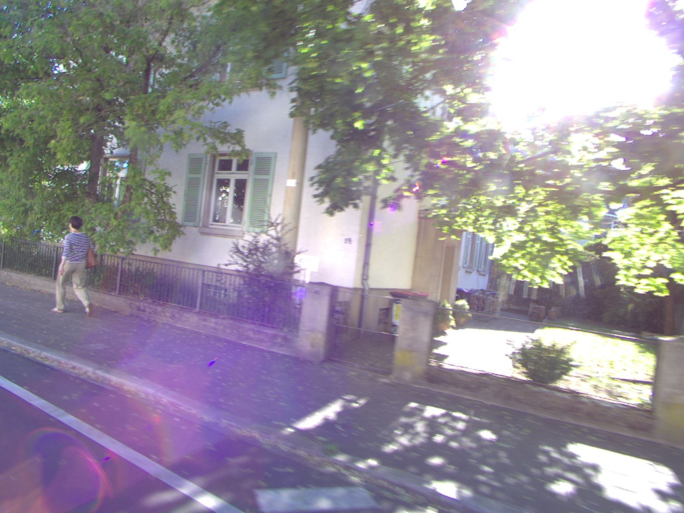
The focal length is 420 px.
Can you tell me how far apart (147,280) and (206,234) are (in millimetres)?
1697

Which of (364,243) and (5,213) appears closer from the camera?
(364,243)

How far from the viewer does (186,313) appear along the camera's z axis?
291 inches

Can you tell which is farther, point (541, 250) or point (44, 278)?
point (44, 278)

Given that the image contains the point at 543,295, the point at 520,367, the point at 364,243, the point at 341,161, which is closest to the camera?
the point at 341,161

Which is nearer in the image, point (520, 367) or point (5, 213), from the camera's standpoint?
point (520, 367)

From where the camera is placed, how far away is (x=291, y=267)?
6.75m

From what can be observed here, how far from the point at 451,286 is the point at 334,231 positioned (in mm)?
5843

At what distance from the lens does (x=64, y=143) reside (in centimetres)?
630

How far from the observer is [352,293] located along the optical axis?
8.20 m

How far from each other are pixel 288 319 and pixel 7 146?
6080 mm

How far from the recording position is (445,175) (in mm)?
5581

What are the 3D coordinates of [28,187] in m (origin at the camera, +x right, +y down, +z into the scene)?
(-7.27, -1.53, 9.53)

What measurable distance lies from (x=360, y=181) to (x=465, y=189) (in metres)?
1.24

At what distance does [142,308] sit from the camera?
25.7 feet

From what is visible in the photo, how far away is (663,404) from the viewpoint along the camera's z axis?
14.8 ft

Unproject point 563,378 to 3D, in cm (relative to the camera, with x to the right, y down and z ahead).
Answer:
(279, 149, 540)

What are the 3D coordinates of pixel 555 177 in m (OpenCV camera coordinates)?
(2.24, -0.80, 4.56)

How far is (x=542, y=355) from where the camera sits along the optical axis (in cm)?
555

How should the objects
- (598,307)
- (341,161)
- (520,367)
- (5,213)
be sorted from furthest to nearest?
1. (598,307)
2. (5,213)
3. (520,367)
4. (341,161)

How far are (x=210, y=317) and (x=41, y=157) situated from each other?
174 inches

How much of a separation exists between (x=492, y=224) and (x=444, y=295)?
4839 mm

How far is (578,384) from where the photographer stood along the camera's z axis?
6100 millimetres
